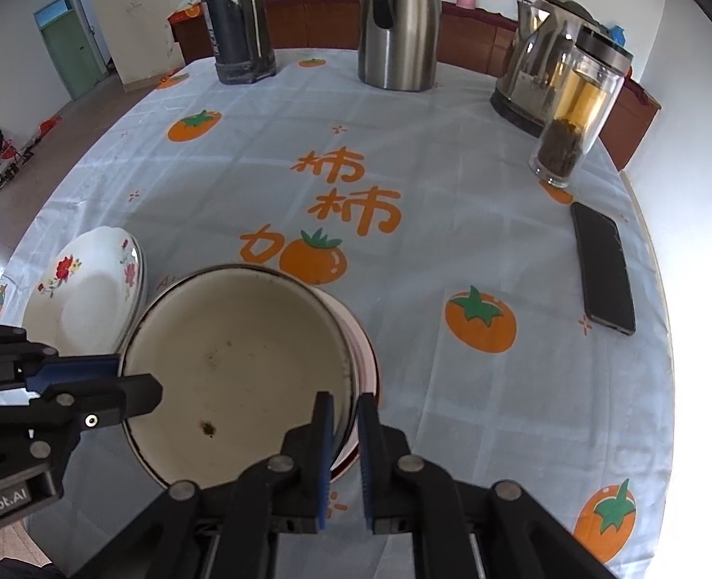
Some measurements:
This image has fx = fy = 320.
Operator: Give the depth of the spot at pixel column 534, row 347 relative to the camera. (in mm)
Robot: Depth: 232 millimeters.
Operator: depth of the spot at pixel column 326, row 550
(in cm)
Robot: 15.7 centimeters.
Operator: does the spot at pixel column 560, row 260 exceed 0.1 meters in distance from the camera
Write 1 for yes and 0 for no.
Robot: 1
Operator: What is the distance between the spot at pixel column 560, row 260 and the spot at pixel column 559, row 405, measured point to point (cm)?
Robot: The distance is about 14.8 centimeters.
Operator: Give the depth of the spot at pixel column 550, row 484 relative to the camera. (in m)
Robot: Maybe 0.176 meters.
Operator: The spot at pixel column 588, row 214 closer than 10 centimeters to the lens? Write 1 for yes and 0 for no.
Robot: 0
